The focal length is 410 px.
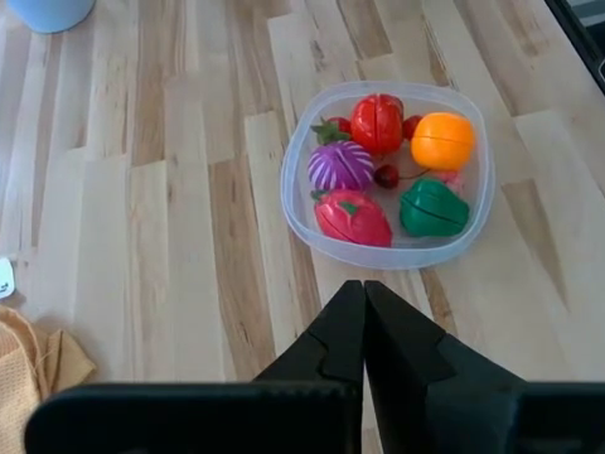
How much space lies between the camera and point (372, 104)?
35.4 centimetres

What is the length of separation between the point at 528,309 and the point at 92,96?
511 mm

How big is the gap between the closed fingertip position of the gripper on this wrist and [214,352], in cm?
26.7

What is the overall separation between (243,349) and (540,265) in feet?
0.84

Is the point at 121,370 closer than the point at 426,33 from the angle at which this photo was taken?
Yes

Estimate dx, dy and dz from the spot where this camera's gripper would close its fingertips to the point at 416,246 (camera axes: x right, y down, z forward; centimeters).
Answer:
(8.2, -0.3, 24.2)

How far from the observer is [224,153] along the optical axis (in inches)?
16.80

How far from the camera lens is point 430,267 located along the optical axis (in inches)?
13.38

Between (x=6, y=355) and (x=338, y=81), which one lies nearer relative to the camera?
(x=6, y=355)

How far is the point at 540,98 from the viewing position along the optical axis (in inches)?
15.32

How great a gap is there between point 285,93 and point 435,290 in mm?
262

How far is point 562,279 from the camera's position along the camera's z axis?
31.7cm

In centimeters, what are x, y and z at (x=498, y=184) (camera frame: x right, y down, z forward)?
(17.9, -3.9, 36.0)

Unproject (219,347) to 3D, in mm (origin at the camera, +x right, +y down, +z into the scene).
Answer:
(-68, 101, 345)

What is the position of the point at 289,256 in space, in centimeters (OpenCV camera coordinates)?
(-1.1, 2.7, 36.8)

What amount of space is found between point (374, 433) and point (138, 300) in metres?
0.23

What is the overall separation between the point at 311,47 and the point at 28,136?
338 millimetres

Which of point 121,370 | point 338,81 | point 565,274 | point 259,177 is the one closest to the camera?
point 565,274

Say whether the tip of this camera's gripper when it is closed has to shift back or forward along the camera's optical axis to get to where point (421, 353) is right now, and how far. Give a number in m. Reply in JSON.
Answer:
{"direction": "back", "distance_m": 0.043}

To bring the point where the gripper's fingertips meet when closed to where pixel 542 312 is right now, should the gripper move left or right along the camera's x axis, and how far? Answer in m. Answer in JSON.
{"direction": "right", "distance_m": 0.173}

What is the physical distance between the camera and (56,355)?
359mm

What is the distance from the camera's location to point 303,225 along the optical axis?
1.243 ft

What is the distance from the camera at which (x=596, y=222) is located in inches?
12.99

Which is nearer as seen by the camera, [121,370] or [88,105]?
[121,370]

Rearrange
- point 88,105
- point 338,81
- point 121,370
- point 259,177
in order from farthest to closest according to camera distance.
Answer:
point 88,105
point 338,81
point 259,177
point 121,370

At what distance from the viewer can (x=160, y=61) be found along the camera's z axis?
500 millimetres

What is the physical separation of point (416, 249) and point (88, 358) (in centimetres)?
29.7
